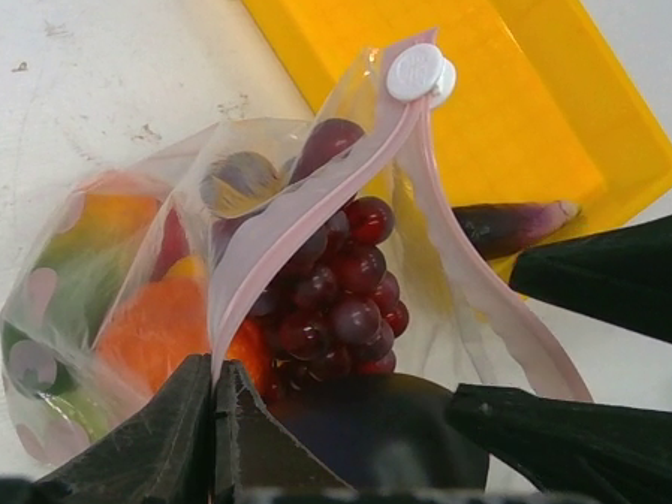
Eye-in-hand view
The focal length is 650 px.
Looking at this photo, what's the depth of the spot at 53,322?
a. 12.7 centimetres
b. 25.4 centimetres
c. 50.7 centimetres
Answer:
b.
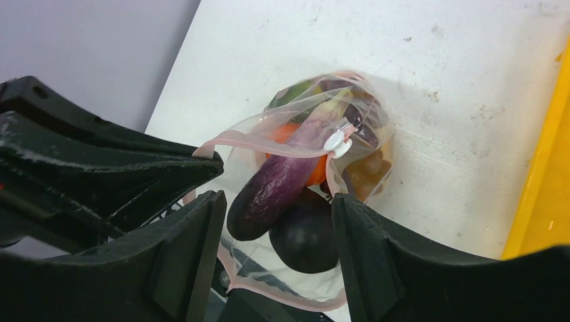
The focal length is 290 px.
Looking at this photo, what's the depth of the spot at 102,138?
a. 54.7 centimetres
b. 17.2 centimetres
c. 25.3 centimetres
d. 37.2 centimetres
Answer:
b.
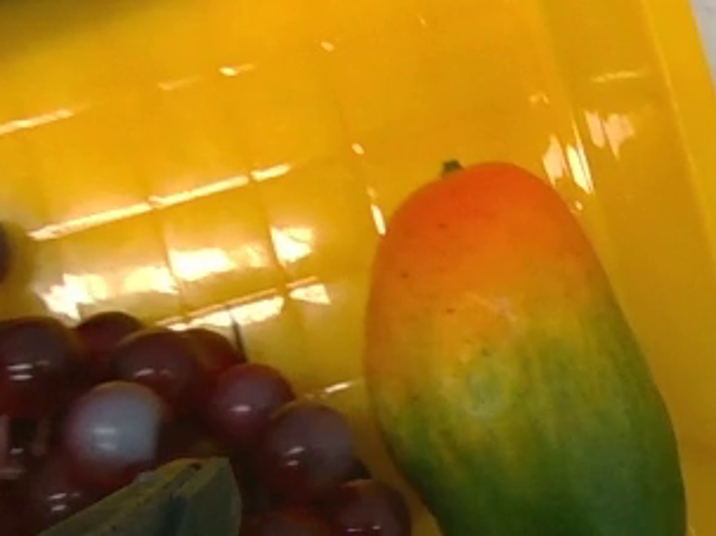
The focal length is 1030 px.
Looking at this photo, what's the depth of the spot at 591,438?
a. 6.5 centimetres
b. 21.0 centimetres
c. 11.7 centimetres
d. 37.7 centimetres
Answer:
b.
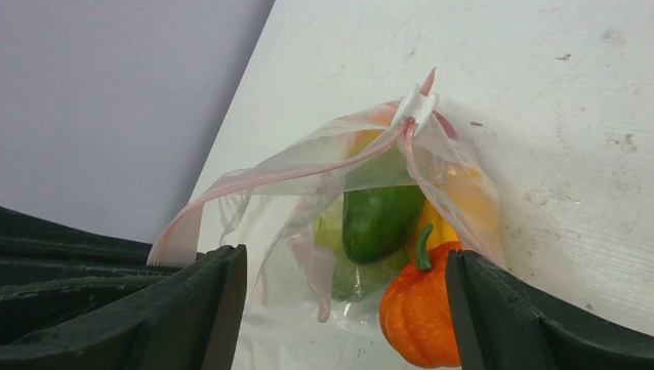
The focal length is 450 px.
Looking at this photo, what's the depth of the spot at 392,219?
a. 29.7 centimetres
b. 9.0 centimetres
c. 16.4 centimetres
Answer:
a.
